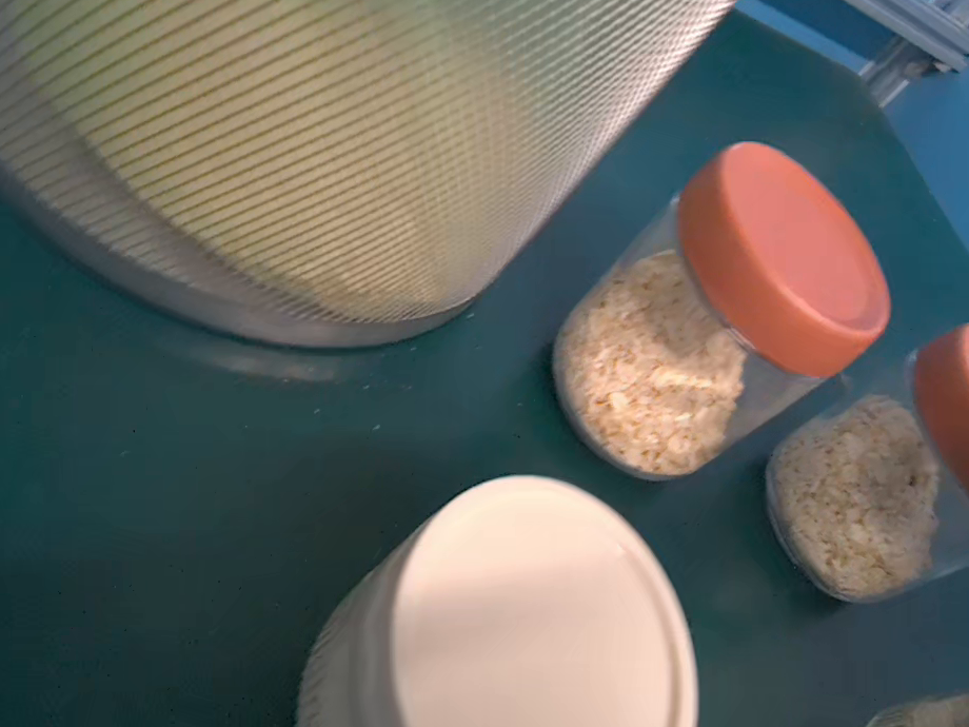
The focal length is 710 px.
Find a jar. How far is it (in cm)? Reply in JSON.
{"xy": [742, 303], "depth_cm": 21.9}
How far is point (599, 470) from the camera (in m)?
0.283
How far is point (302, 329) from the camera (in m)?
0.227
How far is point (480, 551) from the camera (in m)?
0.155
